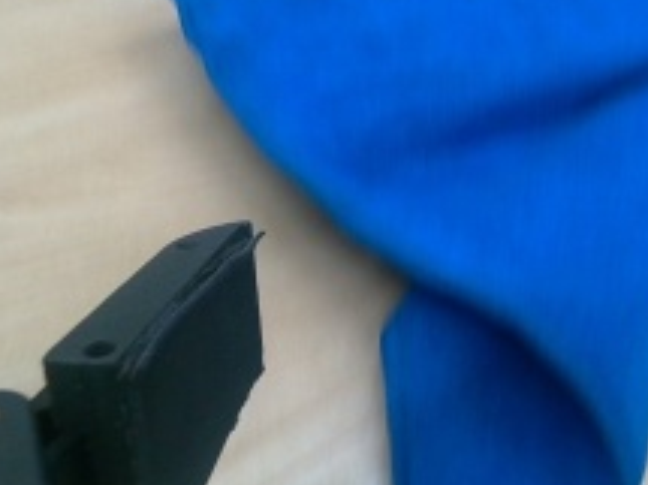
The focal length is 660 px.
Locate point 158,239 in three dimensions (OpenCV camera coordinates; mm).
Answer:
(-45, -1, 192)

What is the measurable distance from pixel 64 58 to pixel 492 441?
0.634 ft

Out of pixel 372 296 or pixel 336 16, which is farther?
pixel 336 16

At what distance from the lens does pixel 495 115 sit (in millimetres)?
210

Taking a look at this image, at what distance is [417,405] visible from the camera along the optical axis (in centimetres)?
15.7

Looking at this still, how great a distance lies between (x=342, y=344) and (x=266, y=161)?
0.228ft

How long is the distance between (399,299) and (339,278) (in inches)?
0.70

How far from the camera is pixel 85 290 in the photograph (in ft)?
0.601

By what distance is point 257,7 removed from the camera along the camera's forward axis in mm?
245

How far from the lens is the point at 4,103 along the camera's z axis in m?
0.229

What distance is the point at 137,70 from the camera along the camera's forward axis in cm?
23.9

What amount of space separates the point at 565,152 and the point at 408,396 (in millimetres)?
99

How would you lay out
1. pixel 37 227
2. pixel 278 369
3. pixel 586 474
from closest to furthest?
pixel 586 474 < pixel 278 369 < pixel 37 227

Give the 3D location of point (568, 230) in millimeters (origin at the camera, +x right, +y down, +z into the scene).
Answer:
(71, -3, 183)

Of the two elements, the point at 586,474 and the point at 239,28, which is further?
the point at 239,28

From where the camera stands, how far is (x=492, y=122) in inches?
8.26

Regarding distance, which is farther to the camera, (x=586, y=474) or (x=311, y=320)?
(x=311, y=320)

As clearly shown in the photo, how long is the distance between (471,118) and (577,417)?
0.336ft

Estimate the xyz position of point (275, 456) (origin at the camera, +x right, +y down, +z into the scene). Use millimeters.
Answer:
(-10, 48, 153)

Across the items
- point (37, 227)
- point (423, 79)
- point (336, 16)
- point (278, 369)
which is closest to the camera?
point (278, 369)

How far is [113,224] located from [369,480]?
0.102 m

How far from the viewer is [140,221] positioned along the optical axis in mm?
197

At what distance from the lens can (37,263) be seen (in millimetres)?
189
